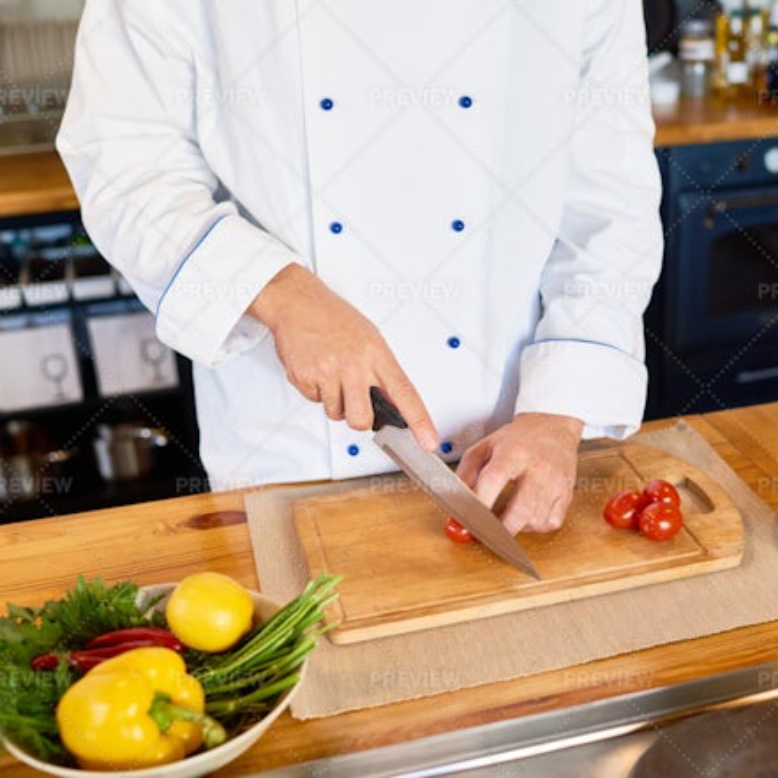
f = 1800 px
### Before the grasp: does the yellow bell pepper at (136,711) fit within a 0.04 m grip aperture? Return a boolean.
false

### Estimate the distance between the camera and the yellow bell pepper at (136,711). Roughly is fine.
~1.3 m

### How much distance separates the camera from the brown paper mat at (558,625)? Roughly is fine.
~1.6 m

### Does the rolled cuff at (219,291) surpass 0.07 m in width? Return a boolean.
true

